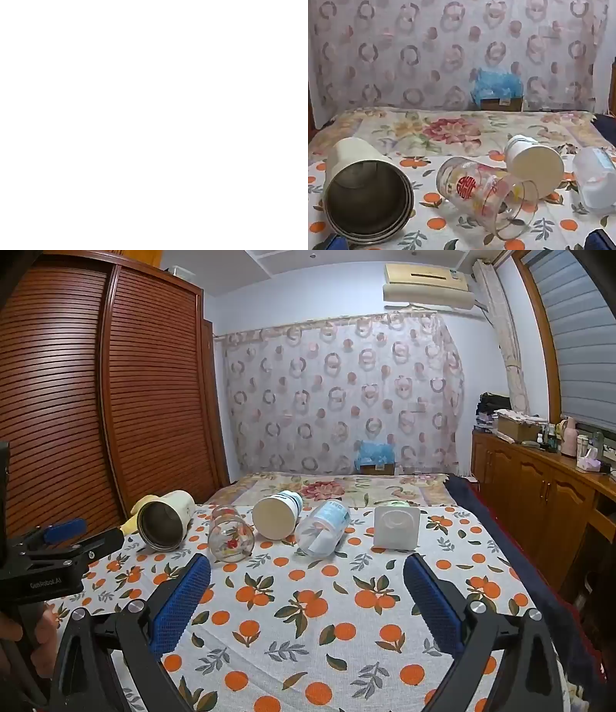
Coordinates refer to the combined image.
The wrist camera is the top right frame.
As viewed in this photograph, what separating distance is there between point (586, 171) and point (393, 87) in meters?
2.051

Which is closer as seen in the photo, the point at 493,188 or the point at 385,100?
the point at 493,188

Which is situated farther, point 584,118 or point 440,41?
point 440,41

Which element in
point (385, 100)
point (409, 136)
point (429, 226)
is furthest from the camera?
point (385, 100)

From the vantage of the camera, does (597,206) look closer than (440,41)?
Yes

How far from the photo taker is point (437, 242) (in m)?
0.278

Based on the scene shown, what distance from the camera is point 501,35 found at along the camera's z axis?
2136 millimetres

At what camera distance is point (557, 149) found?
1.036m

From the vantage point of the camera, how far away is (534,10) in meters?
2.063

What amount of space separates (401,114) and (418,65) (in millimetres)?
801

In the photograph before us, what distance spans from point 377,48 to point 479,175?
205.0 cm

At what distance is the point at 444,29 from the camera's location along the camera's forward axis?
6.918 feet

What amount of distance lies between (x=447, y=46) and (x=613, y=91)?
1.416 meters

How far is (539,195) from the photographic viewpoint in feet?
1.140

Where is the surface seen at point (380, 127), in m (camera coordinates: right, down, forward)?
(-0.374, 0.011, 1.309)

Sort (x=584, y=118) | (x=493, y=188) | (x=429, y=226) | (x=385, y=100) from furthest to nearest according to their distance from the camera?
1. (x=385, y=100)
2. (x=584, y=118)
3. (x=429, y=226)
4. (x=493, y=188)

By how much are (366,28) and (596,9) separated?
179.5 centimetres

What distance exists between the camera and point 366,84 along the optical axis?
2.206m

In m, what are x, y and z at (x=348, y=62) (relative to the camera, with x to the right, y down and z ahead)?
(-0.891, -0.500, 2.143)

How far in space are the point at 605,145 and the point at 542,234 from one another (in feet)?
3.501

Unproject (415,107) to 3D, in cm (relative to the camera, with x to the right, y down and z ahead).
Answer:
(-36.4, -14.3, 228.3)

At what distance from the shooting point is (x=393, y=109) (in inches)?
59.56

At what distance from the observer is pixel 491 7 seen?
6.782 ft
